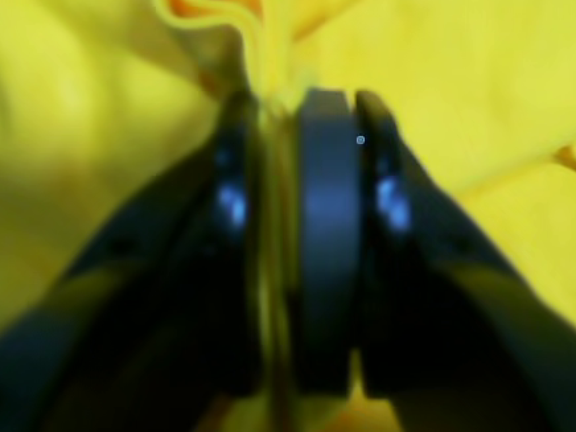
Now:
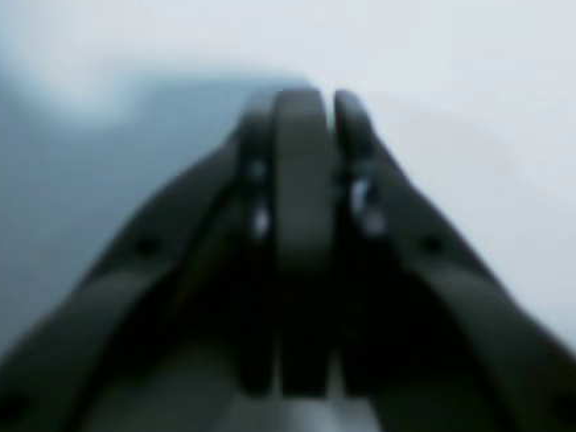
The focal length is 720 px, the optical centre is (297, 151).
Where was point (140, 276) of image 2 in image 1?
on the gripper
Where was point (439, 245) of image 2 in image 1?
on the gripper
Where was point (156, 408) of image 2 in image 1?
on the gripper
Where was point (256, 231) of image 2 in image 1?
on the gripper
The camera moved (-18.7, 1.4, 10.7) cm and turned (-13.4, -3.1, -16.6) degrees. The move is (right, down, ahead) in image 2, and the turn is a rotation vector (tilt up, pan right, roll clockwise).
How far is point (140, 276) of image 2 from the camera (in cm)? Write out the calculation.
Match in image 1: it moves with the camera, so can't triangulate
Depth by eye ≈ 7.9 cm
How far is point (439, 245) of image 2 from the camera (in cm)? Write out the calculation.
Match in image 1: it moves with the camera, so can't triangulate
Depth by eye ≈ 8.5 cm
